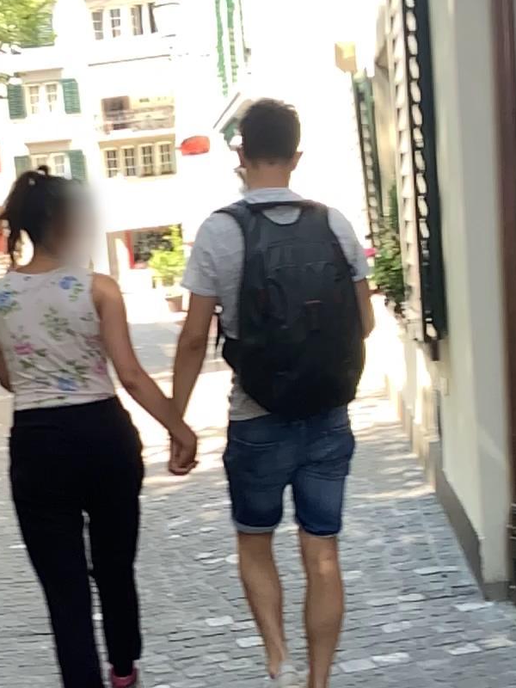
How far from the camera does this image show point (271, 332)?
356 cm

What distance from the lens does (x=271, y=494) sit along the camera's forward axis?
3761 mm

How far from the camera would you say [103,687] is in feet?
12.8

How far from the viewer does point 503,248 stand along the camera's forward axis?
191 inches

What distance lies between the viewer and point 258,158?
3648 millimetres

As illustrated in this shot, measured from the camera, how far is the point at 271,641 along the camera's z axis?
394 centimetres

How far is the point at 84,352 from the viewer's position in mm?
3769

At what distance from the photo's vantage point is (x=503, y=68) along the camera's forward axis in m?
4.79
